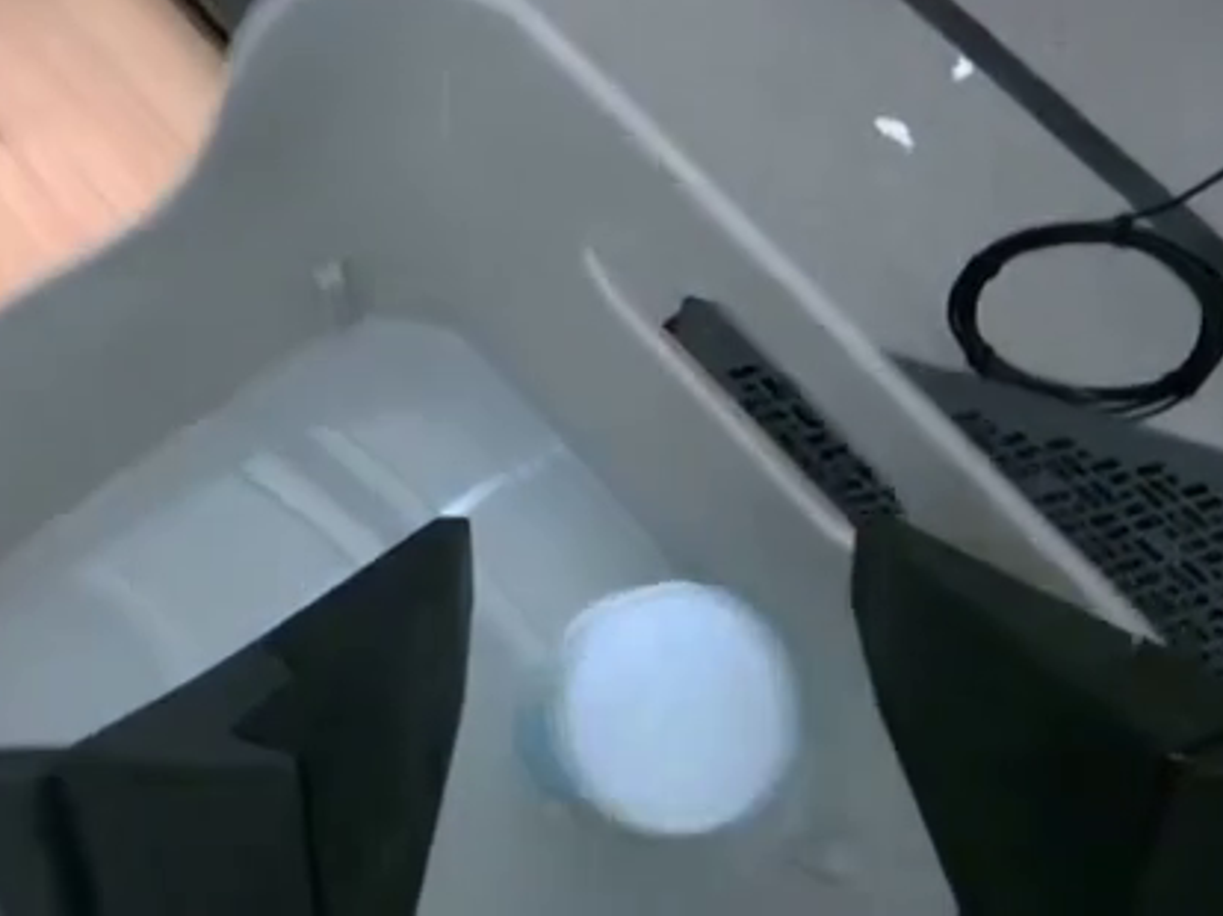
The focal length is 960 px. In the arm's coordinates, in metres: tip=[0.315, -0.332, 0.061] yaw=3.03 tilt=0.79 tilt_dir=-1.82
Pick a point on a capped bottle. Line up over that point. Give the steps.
Capped bottle: pixel (660, 710)
Where the gripper would land: (646, 565)
Error right in the picture ≈ 0.000 m
Error up in the picture ≈ -0.017 m
Picture right, in the arm's axes = (cos(yaw), sin(yaw)) = (cos(3.03), sin(3.03)) = (-0.994, 0.111)
Picture up, in the arm's axes = (-sin(yaw), cos(yaw)) = (-0.111, -0.994)
Move = error right · picture right + error up · picture up = 0.000 · (-0.994, 0.111) + (-0.017) · (-0.111, -0.994) = (0.002, 0.017) m
Goal = tip + move = (0.315, -0.332) + (0.002, 0.017) = (0.317, -0.315) m
Distance to move = √(0.002² + 0.017²) = 0.017 m
Lined up already (within 0.02 m)? 0.017 < 0.02, so yes
